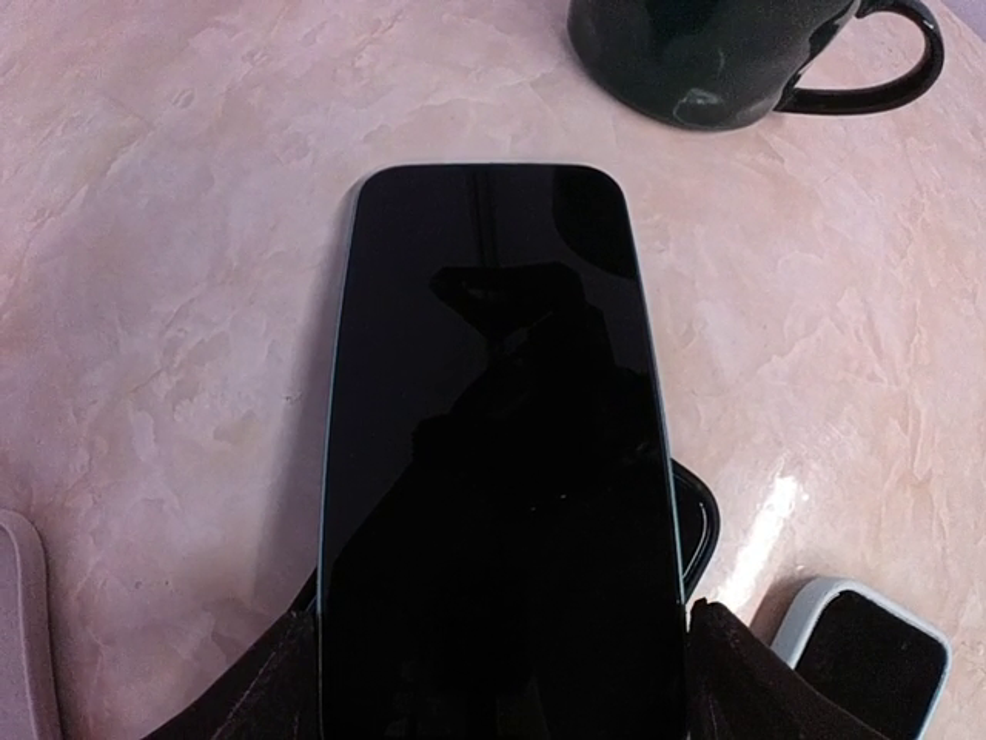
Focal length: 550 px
how much do we translate the arm in the plane perpendicular to the gripper's axis to target the dark mug
No need to be exact.
Answer:
6 cm right, 11 cm up.
Is 2 cm more than the distance from the fingertips to the dark phone at (501, 600)? (yes/no)
Answer:
Yes.
Tell me the distance from the viewpoint to the dark mug. No need to be exact.
Answer:
13 cm.
